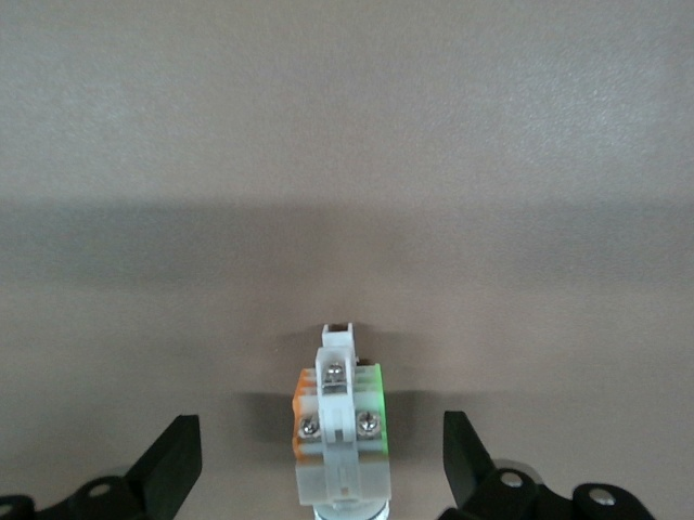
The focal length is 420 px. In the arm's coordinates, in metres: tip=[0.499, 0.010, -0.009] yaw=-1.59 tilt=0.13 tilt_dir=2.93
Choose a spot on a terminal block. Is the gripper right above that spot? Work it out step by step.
Terminal block: at (341, 433)
Where the gripper would land: (324, 423)
Gap right in the image ≈ 0.009 m
Gap up in the image ≈ 0.015 m (measured parallel to the ground, though from here the point appears below the landing spot)
Image right, in the arm's axes = (cos(yaw), sin(yaw)) = (cos(-1.59), sin(-1.59)) = (-0.019, -1.000)
Image up, in the arm's axes = (-sin(yaw), cos(yaw)) = (1.000, -0.019)
Move = gap right * image right + gap up * image up = 0.009 * (-0.019, -1.000) + 0.015 * (1.000, -0.019) = (0.015, -0.009) m
Target = tip + move = (0.499, 0.010) + (0.015, -0.009) = (0.514, 0.001) m
Distance to move = sqrt(0.015^2 + (-0.009)^2) = 0.017 m
Lined up (within 0.02 m)? 0.017 < 0.02, so yes
